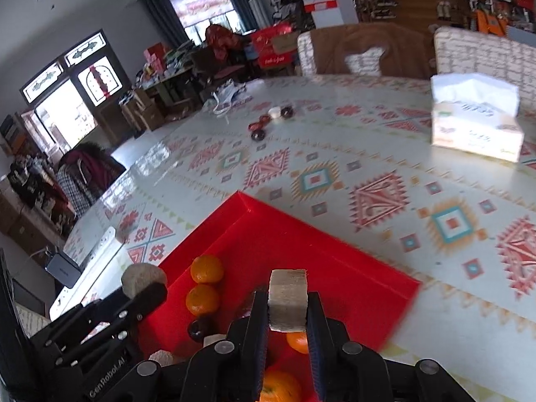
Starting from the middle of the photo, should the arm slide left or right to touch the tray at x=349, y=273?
Right.
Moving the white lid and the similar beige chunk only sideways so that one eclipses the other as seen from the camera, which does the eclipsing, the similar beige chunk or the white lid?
The similar beige chunk.
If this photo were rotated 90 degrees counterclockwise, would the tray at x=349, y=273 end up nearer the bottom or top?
Top.
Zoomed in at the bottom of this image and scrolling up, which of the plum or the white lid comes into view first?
The plum.
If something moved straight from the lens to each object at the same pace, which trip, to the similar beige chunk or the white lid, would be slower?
The white lid.
